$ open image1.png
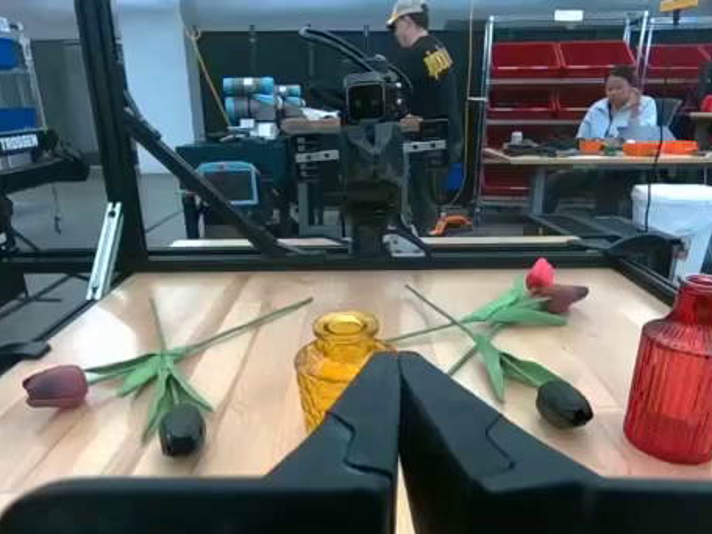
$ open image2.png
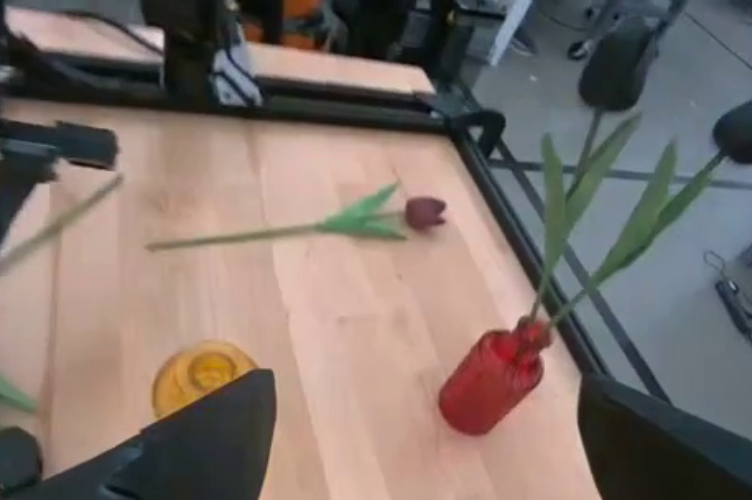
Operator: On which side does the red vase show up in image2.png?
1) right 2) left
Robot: 1)
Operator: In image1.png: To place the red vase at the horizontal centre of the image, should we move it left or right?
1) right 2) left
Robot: 2)
